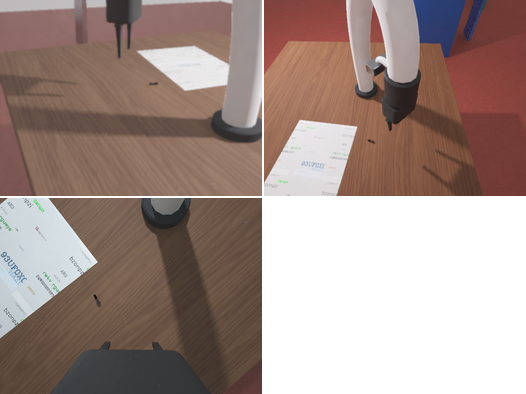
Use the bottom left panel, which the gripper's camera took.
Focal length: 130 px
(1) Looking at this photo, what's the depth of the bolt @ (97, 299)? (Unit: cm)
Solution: About 25.0 cm
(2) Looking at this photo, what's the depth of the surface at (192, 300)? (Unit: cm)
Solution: About 25.4 cm
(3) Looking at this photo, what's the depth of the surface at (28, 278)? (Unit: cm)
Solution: About 25.6 cm
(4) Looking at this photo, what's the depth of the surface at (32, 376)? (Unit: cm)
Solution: About 26.2 cm
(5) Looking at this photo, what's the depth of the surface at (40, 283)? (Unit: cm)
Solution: About 25.6 cm
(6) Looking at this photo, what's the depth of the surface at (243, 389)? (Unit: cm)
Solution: About 91.8 cm
